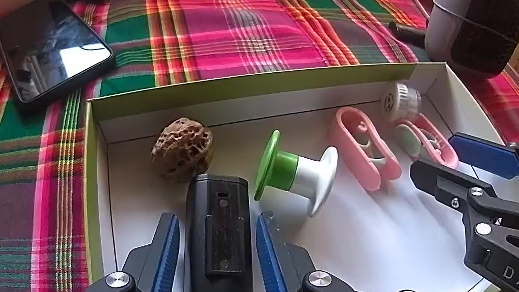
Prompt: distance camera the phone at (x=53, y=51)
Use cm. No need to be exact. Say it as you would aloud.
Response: twenty centimetres

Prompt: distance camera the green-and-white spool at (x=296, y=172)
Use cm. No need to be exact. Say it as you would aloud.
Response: thirteen centimetres

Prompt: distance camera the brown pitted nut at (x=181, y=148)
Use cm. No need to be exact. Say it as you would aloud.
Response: thirteen centimetres

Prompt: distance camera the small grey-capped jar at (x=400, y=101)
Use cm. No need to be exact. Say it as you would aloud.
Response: sixteen centimetres

